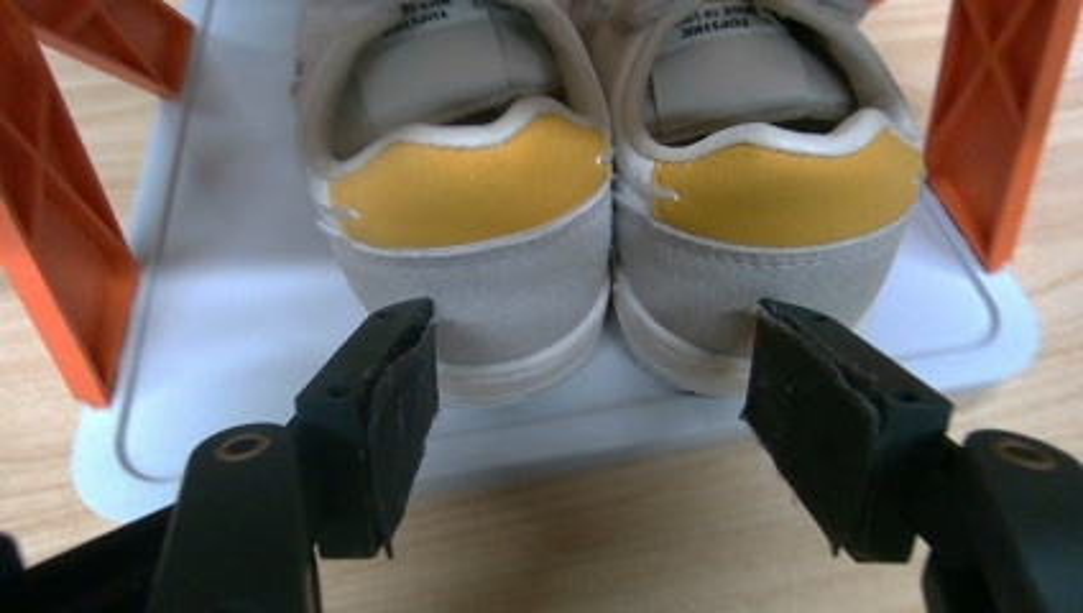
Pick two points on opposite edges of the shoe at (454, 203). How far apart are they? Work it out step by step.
True span ≈ 5.6 cm
Endpoints: (318, 203), (609, 203)
Apparent span = 609 - 318 = 291 px
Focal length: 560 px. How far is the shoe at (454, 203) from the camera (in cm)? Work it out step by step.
Distance from the camera = focal length × true span / apparent span = 560 × 5.6 / 291 = 10.8 cm
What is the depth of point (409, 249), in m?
0.102
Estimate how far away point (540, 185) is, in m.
0.089
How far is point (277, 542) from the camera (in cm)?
5.0
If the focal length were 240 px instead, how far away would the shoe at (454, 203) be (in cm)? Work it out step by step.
Distance from the camera = focal length × true span / apparent span = 240 × 5.6 / 291 = 4.6 cm
